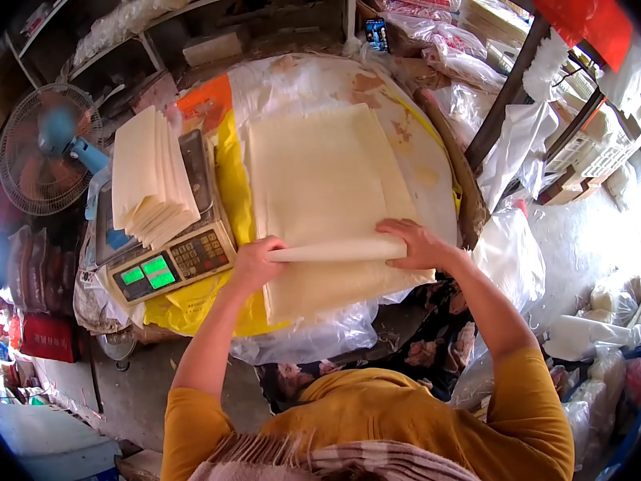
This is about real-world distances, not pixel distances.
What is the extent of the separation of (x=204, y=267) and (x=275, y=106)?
45.3cm

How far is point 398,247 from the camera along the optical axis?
0.403 metres

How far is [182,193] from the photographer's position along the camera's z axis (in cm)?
37.7

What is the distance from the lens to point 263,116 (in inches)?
22.95

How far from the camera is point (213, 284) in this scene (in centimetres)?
46.3

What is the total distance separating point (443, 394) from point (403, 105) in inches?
30.67

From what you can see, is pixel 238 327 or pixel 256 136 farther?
pixel 256 136

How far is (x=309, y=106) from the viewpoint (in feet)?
1.974

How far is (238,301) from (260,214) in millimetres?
207

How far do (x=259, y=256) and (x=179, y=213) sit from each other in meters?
0.159

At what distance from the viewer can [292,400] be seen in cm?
45.8

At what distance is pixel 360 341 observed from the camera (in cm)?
49.8

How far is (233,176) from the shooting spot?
0.519m

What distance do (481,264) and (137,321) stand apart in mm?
1050

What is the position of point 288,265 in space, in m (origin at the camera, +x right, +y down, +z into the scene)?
(-0.058, 0.046, 0.442)

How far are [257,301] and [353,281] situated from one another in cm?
18.5

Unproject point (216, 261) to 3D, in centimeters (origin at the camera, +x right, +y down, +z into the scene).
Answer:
(-20.4, 4.1, 45.5)

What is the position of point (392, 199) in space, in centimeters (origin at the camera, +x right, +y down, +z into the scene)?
(15.2, -8.6, 50.0)

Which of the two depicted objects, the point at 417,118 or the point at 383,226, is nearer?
the point at 383,226

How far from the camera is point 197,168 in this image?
0.449 metres
